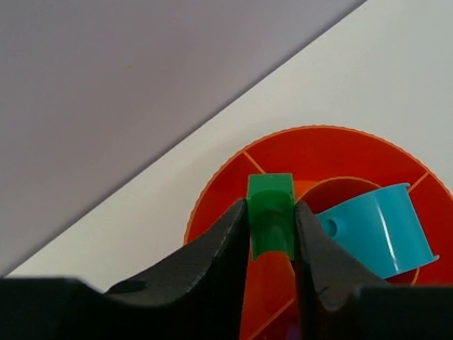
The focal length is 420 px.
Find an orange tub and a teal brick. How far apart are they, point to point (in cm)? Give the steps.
Orange tub: at (451, 220), depth ≈ 23.2 cm
Teal brick: at (381, 231), depth ≈ 15.6 cm
Offset across the image ≈ 5.6 cm
Depth offset = 23.2 - 15.6 = 7.6 cm
Straight-line distance = √(offset across the image² + depth offset²) = √(5.6² + 7.6²) = 9.4 cm
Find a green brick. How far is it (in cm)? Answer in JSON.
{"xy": [269, 190], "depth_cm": 14.0}
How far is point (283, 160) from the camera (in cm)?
24.2
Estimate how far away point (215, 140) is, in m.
0.333
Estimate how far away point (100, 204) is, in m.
0.290
